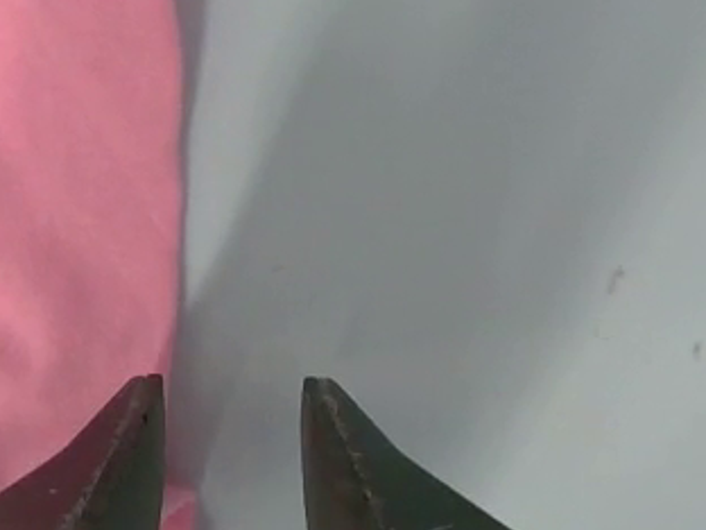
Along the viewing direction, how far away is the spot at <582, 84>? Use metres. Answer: 0.157 m
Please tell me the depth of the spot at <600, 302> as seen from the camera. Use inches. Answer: 6.4 in
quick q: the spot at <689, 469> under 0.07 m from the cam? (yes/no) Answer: No
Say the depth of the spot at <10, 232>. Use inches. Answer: 6.2 in
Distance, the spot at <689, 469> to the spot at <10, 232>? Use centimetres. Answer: 13.1 cm
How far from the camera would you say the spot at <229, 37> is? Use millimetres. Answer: 155 mm
